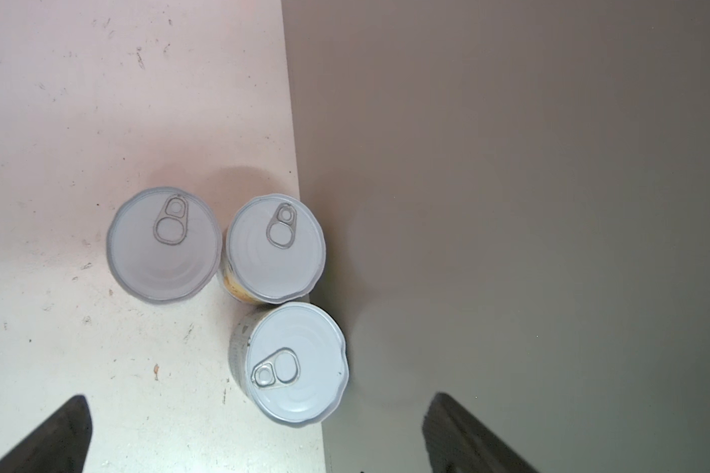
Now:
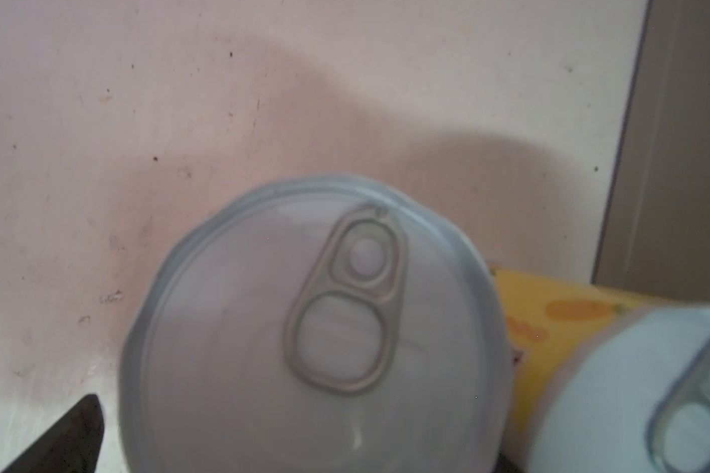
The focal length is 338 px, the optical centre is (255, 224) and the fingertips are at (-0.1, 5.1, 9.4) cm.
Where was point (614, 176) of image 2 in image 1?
[298, 173]
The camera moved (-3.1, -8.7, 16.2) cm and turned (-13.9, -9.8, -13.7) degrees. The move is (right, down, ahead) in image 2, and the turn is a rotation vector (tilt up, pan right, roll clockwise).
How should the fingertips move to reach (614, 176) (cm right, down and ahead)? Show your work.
Match in image 1: (298, 173)
Lens distortion: small
Without the rotation = (298, 173) rotated by (13.9, 9.8, 13.7) degrees = (386, 101)
Shift in x = 386 - 614 = -228 px
Pixels from centre = 386 - 255 = 131 px
Depth = (focal length * move right - pixels from centre * move ahead) / shift = (338 * (-3.1) - 131 * 16.2) / (-228) = (-1047.8 - 2122.2) / (-228) = -3170 / (-228) = 13.9 cm
Right of the camera = (x - centre x) * depth / focal length = (614 - 255) * 13.9 / 338 = 14.8 cm
Down from the camera = (y - centre y) * depth / focal length = (176 - 224) * 13.9 / 338 = -2.0 cm
From the fingertips = (right, down, depth) - fingertips = (14.8, -2.0, 13.9) - (-0.1, 5.1, 9.4) = (14.9, -7.1, 4.5) cm
Between the fingers? no
